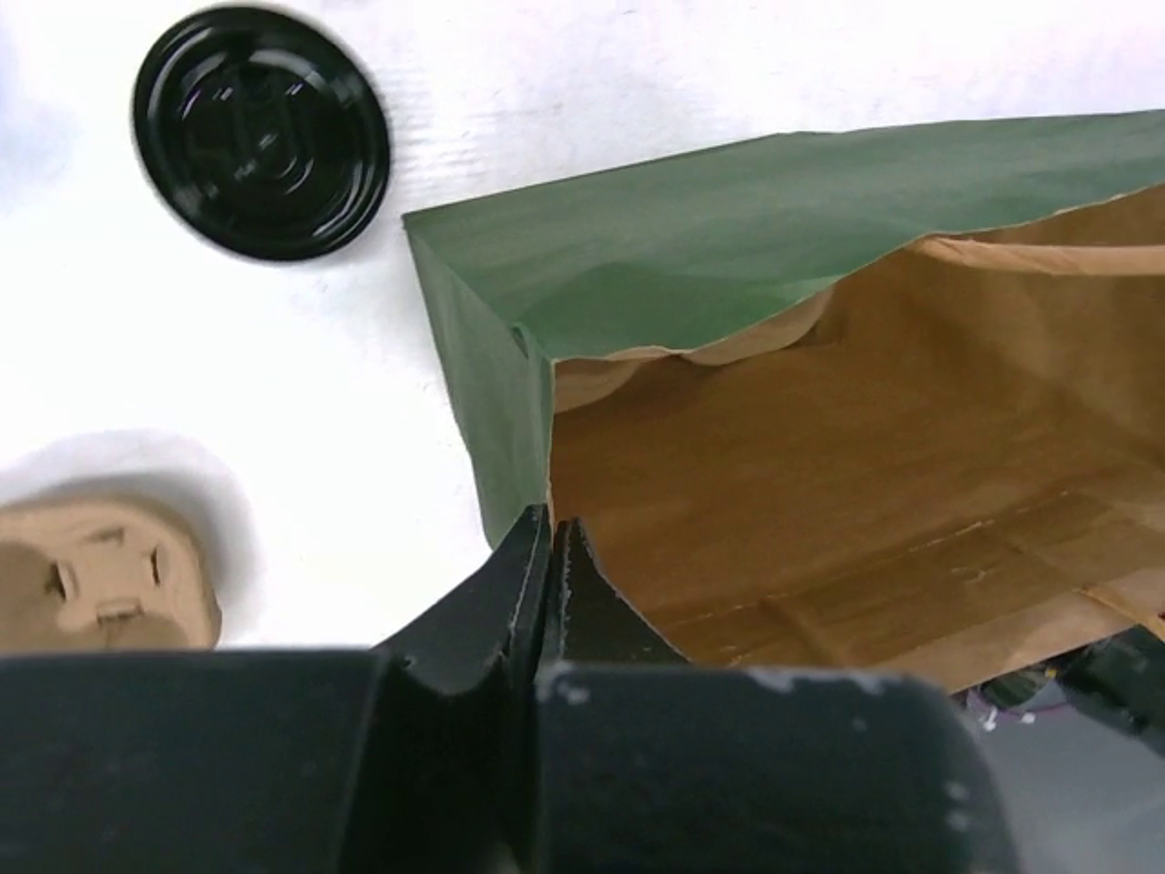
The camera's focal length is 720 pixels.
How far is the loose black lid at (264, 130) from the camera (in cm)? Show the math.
Real size ≈ 8.7 cm
Endpoints: (178, 217), (343, 52)
Apparent size = sqrt((343 - 178)^2 + (217 - 52)^2) = 233 px
Depth = focal length * real size / apparent size = 720 * 8.7 / 233 = 26.9 cm
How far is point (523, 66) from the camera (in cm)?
35.2
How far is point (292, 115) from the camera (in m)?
0.275
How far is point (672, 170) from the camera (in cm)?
33.7
